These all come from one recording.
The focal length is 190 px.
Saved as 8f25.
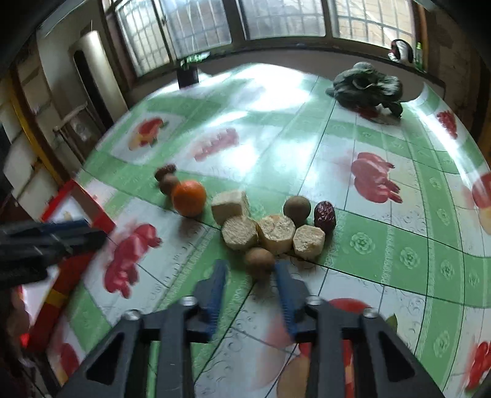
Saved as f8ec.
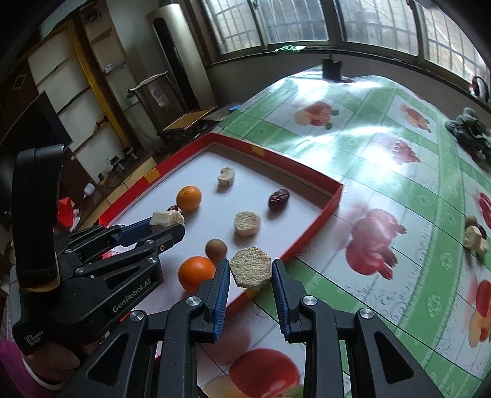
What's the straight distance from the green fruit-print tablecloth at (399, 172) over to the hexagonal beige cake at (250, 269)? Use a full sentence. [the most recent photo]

The segment joining the green fruit-print tablecloth at (399, 172) and the hexagonal beige cake at (250, 269) has a length of 265 mm.

